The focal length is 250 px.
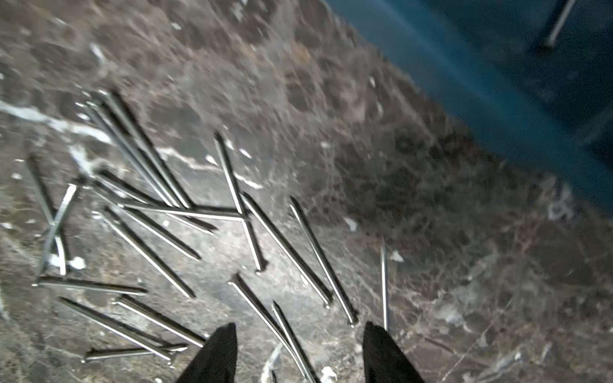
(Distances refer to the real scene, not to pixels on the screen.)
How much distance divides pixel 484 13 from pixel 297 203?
0.364ft

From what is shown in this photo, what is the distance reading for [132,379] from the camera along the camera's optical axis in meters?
0.170

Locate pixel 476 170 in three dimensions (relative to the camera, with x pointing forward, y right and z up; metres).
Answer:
(0.123, 0.080, 0.009)

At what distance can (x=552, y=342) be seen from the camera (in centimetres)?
13.7

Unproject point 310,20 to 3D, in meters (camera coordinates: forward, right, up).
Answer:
(0.116, 0.002, 0.073)

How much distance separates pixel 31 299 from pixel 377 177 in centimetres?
23.7

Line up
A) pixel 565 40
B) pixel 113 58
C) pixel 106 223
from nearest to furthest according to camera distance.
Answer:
pixel 565 40
pixel 113 58
pixel 106 223

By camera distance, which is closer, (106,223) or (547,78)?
(547,78)

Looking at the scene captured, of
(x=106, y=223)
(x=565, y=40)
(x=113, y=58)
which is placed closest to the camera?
(x=565, y=40)

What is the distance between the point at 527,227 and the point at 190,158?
0.172 metres

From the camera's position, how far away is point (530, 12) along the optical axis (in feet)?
0.346

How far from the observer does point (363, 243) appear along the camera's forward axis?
13.5 cm

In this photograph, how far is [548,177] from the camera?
12.1 cm

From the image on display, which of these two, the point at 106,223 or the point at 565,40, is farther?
the point at 106,223

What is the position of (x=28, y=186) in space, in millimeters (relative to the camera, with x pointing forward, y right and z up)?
(147, -169, 3)

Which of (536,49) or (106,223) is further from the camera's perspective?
(106,223)

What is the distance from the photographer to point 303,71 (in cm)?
12.1

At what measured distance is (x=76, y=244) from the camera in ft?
0.499

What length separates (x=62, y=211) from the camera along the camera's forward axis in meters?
0.147

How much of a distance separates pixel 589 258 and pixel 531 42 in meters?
0.098

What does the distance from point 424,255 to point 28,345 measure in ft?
0.890

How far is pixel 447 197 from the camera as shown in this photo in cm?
12.7

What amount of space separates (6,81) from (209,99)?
120 mm
